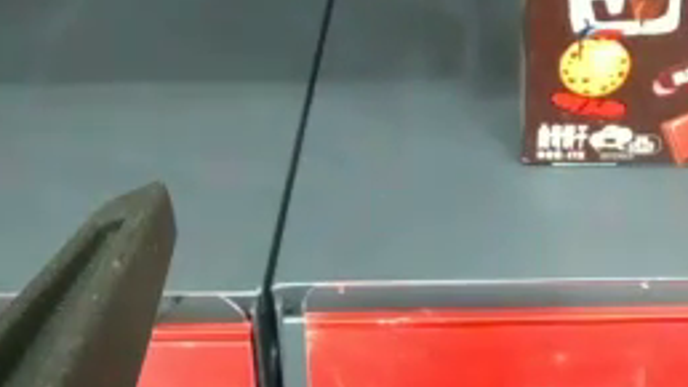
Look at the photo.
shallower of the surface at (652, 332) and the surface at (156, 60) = The surface at (652, 332)
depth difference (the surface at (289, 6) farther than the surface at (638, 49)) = 14.6 centimeters
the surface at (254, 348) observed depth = 25.6 centimeters
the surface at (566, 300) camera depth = 24.6 centimeters
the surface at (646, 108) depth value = 27.4 centimeters
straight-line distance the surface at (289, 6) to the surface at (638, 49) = 18.9 centimeters
